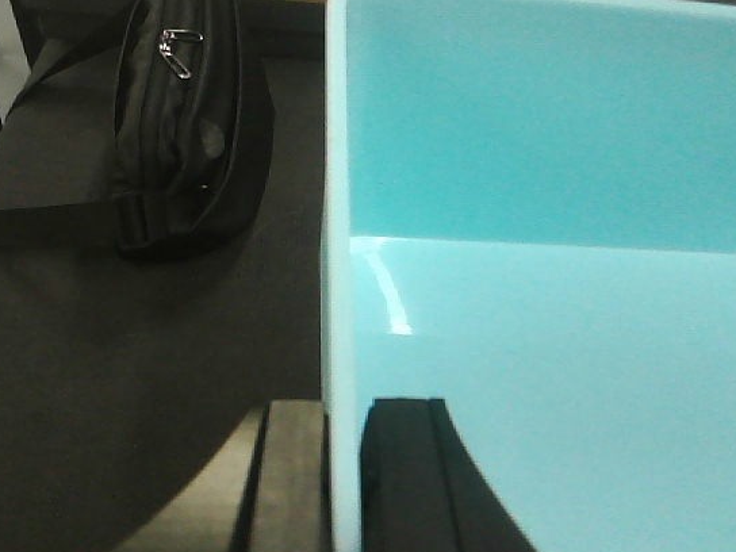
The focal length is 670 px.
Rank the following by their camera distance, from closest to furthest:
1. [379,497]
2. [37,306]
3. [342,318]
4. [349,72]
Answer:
[379,497] → [342,318] → [349,72] → [37,306]

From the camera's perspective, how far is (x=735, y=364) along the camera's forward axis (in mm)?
243

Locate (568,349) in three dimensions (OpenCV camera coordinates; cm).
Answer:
(7.0, 2.6, 24.0)

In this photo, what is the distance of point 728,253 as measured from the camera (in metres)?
0.263

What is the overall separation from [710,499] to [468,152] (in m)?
0.136

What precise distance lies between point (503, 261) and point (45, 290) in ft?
1.506

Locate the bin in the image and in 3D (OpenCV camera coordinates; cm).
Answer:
[567, 361], at (6.9, 3.0, 23.8)

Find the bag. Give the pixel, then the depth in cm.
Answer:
(181, 104), 59.4 cm

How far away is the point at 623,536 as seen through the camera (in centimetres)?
22.0

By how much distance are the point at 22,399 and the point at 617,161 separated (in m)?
0.453

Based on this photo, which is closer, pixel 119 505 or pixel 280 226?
pixel 119 505

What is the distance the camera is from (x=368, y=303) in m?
0.250

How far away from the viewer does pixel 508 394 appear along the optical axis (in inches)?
9.22

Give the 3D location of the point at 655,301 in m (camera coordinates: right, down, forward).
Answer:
(0.103, 0.009, 0.250)

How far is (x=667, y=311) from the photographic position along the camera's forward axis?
9.77 inches

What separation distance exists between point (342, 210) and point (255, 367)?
0.432 m

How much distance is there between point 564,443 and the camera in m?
0.229

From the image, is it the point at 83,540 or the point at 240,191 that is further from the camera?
the point at 240,191

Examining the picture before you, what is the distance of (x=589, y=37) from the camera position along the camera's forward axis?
19.1 centimetres
